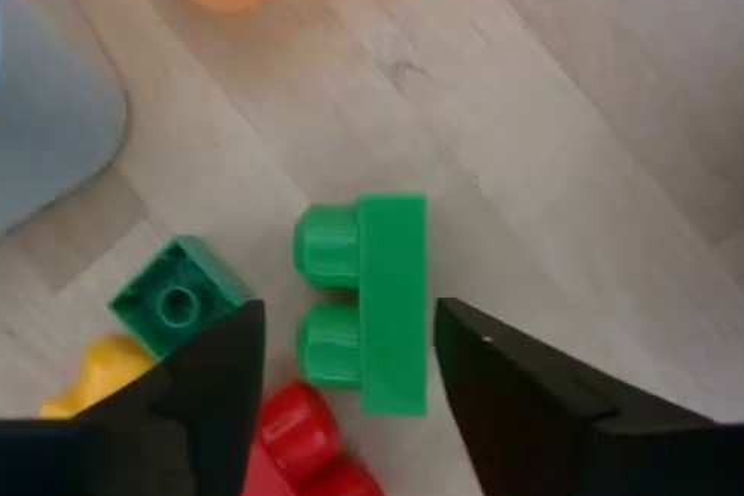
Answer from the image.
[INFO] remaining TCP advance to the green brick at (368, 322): 2.4 centimetres
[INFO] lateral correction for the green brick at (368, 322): right by 0.8 centimetres
